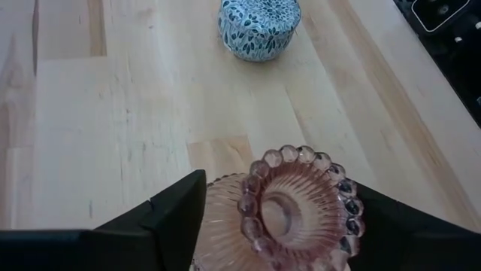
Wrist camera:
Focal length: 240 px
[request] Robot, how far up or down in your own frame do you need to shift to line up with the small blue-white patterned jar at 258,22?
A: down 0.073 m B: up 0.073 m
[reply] B
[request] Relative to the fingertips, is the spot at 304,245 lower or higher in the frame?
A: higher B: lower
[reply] B
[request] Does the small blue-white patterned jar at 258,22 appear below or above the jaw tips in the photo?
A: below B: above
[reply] B
